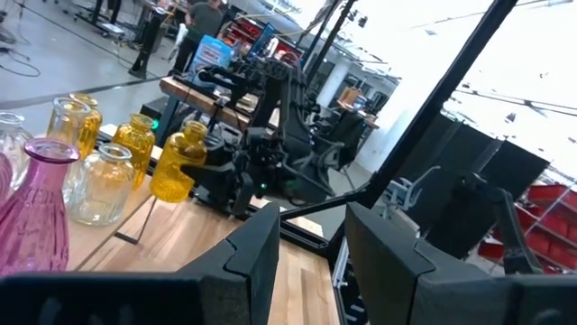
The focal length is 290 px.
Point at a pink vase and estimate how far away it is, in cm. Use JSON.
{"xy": [32, 211], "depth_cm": 22.9}
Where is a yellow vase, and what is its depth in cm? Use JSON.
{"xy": [185, 149], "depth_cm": 42.9}
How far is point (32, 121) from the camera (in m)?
2.29
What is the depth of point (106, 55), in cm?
443.4
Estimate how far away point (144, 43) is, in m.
4.61
